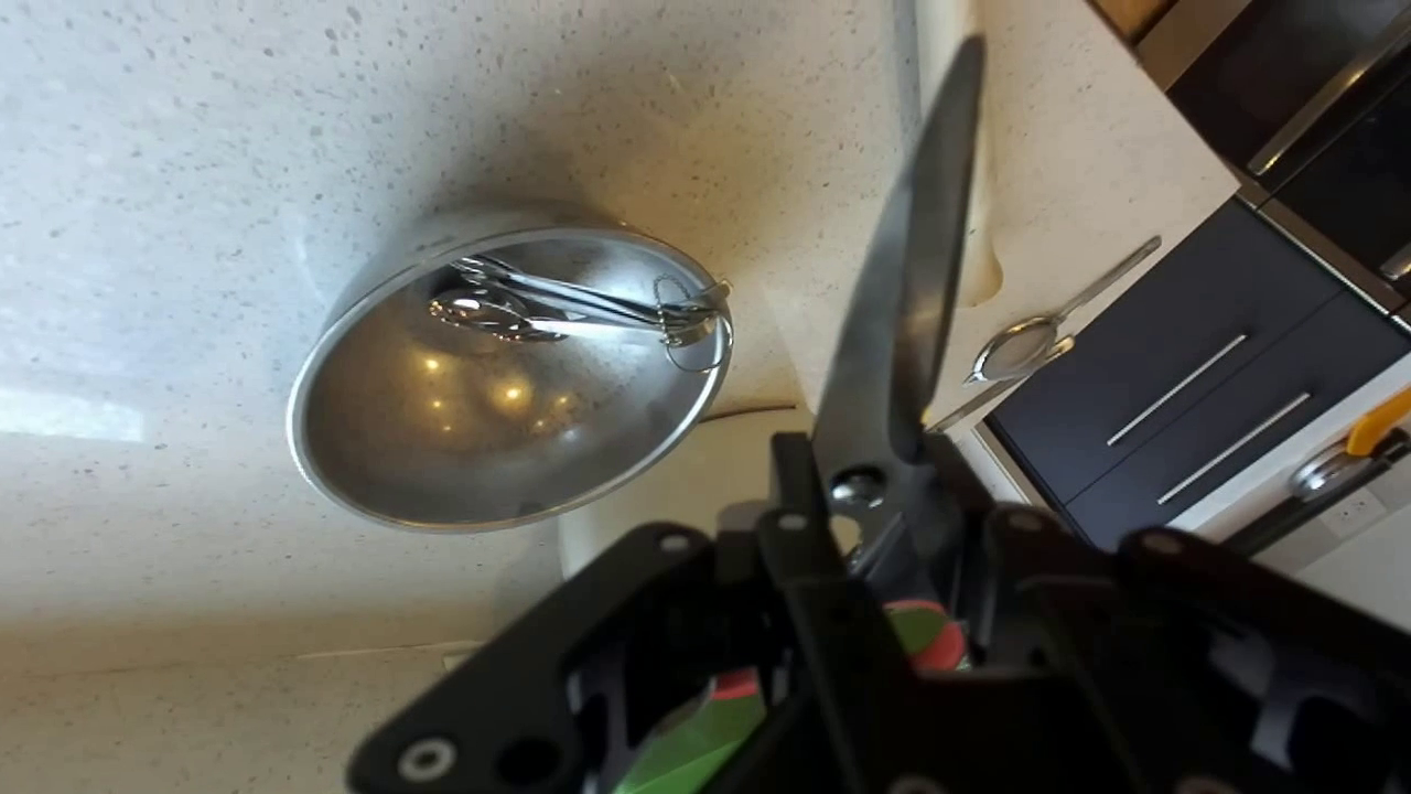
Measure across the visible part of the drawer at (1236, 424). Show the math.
Actual span ≈ 14.7 cm
Edges: (1213, 390), (1259, 456)
Apparent span = √((1259 − 1213)² + (456 − 390)²) = 80 px
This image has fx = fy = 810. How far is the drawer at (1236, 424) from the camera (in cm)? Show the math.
Depth = focal length × actual span ÷ apparent span = 810 × 14.7 ÷ 80 = 148.8 cm
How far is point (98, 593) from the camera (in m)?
0.46
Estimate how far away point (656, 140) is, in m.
0.38
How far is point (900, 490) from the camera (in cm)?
16.2
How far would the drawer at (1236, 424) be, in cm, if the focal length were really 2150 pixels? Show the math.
Depth = focal length × actual span ÷ apparent span = 2150 × 14.7 ÷ 80 = 395.1 cm
